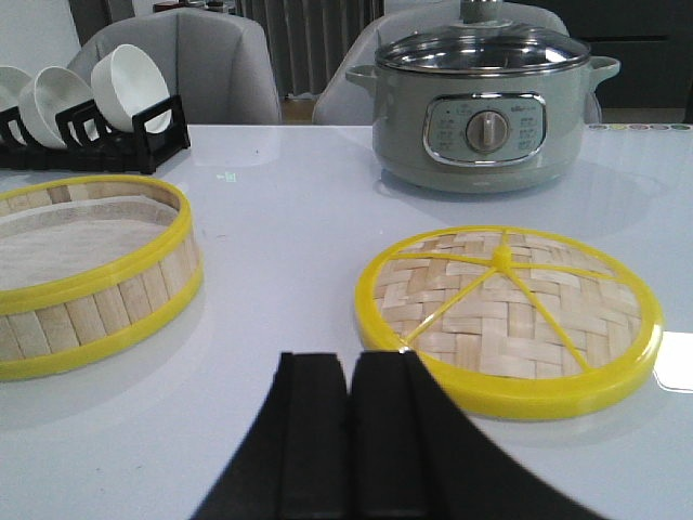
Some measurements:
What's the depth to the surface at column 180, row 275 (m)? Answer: Roughly 0.430 metres
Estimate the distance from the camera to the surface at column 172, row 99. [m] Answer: Roughly 0.760 metres
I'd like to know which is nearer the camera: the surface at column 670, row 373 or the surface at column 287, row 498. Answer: The surface at column 287, row 498
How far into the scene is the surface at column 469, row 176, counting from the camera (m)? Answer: Roughly 0.561 metres
